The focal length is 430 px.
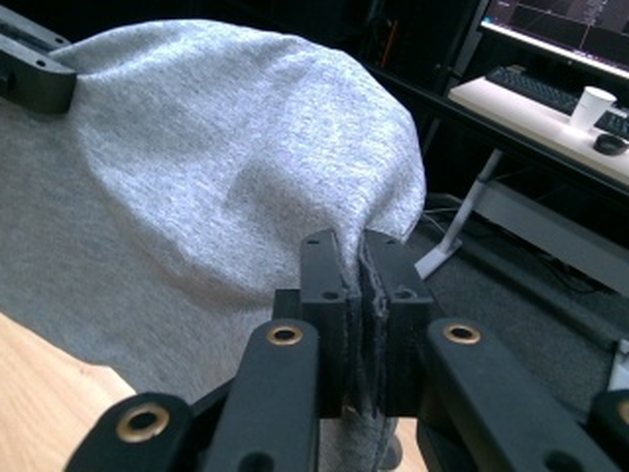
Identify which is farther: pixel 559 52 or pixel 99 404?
pixel 559 52

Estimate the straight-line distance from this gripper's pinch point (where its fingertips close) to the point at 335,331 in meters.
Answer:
0.037

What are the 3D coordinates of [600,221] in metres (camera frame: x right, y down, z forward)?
(1.162, -0.060, 1.733)

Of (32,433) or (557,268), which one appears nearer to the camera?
(32,433)

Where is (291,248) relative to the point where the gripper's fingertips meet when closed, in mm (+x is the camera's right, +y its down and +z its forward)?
(-15, -3, 20)

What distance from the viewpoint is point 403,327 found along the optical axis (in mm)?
78

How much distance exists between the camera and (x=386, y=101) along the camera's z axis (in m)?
0.162

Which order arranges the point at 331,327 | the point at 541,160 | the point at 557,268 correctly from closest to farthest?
1. the point at 331,327
2. the point at 541,160
3. the point at 557,268

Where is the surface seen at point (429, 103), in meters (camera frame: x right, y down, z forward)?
(0.269, -0.312, 1.002)

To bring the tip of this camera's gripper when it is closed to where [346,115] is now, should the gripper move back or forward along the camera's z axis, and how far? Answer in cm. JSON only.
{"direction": "forward", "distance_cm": 4.1}

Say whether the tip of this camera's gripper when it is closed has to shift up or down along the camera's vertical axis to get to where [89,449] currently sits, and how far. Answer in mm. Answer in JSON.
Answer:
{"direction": "down", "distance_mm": 19}

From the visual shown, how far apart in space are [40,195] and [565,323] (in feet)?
5.999

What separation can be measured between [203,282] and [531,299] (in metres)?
1.789

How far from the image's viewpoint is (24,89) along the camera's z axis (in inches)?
6.42

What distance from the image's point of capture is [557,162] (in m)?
0.890

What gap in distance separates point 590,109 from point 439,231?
901mm

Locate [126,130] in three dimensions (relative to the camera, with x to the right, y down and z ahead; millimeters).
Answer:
(-76, -43, 172)

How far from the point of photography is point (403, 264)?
91 mm

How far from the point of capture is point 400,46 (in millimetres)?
1857

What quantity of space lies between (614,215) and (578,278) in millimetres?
312

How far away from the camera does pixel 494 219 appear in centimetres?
158.5

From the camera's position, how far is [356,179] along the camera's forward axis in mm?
125

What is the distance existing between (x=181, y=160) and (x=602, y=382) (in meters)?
1.721

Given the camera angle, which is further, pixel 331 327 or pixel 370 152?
pixel 370 152

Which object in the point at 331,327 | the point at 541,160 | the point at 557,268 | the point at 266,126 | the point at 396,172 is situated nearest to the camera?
the point at 331,327

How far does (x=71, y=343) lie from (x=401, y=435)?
1.209ft

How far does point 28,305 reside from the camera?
7.91 inches
